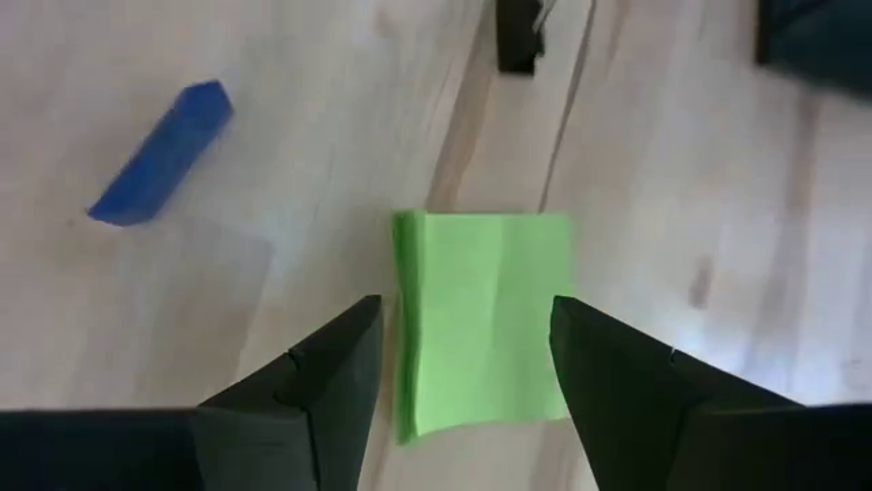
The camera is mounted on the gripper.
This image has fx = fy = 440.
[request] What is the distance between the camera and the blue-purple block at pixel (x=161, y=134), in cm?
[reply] Around 12.3 cm.
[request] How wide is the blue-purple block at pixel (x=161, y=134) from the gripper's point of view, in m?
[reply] Close to 0.016 m.
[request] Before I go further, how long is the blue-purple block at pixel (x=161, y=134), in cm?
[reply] Around 5.1 cm, longest side.
